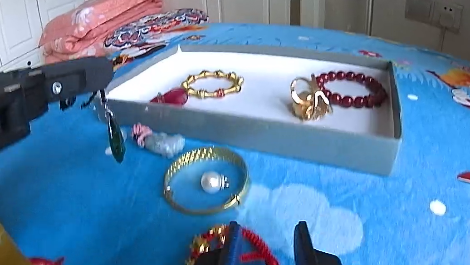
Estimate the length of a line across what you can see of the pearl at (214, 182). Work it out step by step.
Physical size ≈ 1.8 cm
Endpoints: (200, 182), (228, 182)
Size in the image = 228 - 200 = 28 px
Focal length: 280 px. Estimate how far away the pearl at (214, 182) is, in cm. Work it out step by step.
Distance from the camera = focal length × physical size / size in the image = 280 × 1.8 / 28 = 18.0 cm
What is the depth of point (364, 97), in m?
0.255
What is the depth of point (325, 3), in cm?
80.3
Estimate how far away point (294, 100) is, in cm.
24.3
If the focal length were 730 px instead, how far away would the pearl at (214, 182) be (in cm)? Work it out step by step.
Distance from the camera = focal length × physical size / size in the image = 730 × 1.8 / 28 = 46.9 cm
